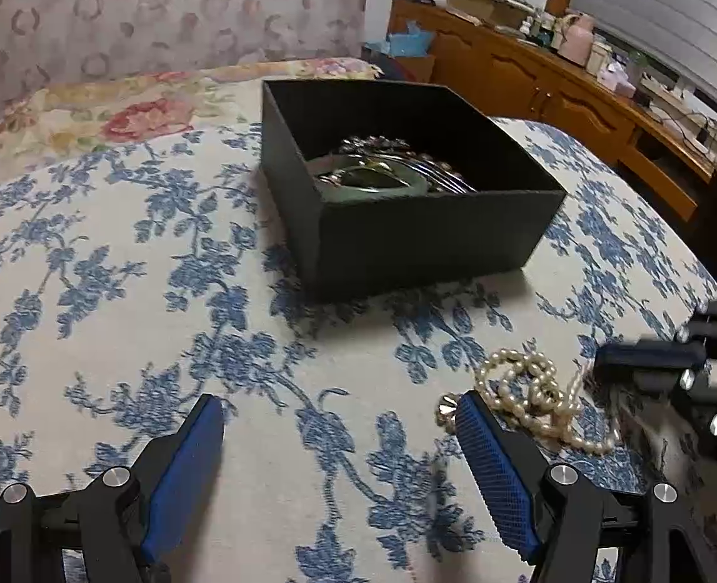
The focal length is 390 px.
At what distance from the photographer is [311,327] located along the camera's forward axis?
0.161 meters

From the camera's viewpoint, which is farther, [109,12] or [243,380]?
[109,12]

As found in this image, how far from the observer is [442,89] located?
23.4cm

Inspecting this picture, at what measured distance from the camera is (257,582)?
0.092m

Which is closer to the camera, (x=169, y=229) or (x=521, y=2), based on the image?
(x=169, y=229)

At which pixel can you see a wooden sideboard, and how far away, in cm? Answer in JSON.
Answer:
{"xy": [561, 86], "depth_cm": 114.5}

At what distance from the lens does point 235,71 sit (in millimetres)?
1068

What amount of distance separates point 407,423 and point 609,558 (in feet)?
0.372

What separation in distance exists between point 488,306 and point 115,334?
6.91 inches

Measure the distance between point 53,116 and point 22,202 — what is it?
946mm

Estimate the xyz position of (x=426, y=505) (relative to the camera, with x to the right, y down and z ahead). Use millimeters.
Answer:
(25, 75, 119)

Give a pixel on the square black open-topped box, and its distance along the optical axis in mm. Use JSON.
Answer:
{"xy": [436, 236], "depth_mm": 157}

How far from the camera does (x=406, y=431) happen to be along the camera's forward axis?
13.8cm

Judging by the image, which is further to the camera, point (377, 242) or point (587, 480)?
point (377, 242)

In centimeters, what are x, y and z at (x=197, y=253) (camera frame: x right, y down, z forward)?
(-7.9, -1.9, 17.7)

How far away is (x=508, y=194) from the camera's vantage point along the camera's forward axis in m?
0.151

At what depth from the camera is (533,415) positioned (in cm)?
15.0

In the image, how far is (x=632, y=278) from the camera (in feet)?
0.765

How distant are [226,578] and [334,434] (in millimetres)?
65
